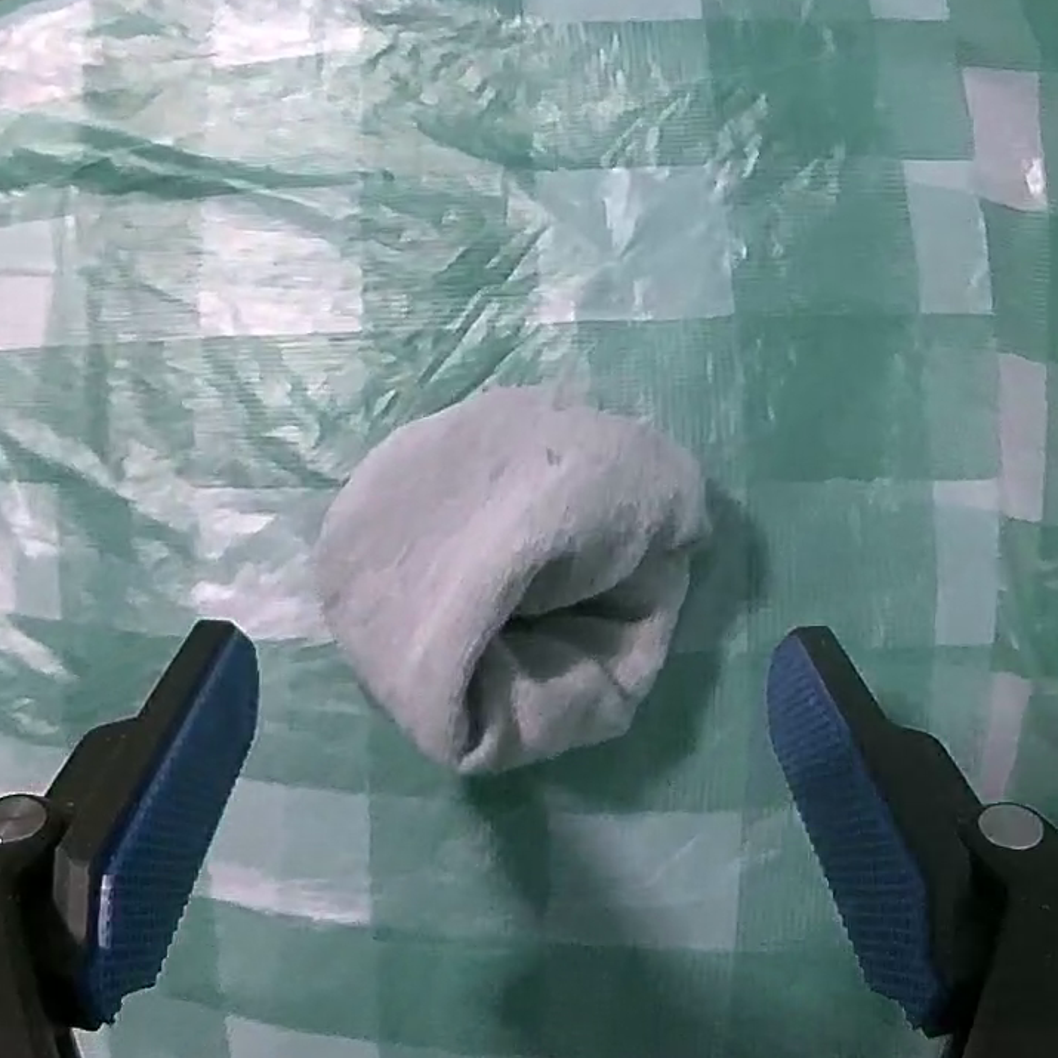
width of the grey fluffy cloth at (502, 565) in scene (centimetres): 5.6
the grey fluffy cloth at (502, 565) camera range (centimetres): 11.6
